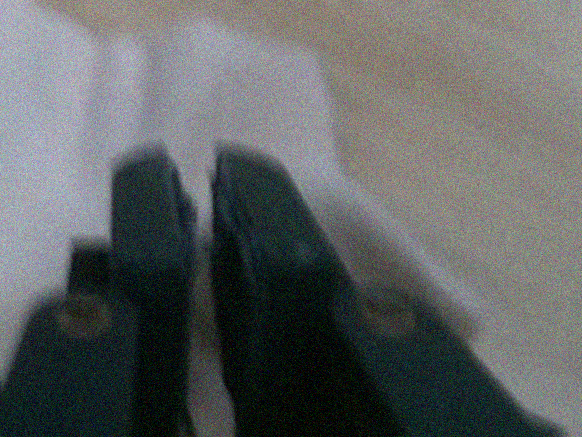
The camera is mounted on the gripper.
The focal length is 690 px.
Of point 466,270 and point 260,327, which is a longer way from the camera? I'd go with point 466,270.
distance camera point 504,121 It's 14.8 centimetres away.
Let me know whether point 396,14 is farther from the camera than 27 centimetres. No
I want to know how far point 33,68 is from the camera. About 13.3 centimetres.
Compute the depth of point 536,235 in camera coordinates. Depth: 13.7 centimetres.
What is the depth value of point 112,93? Somewhere near 12.8 centimetres.
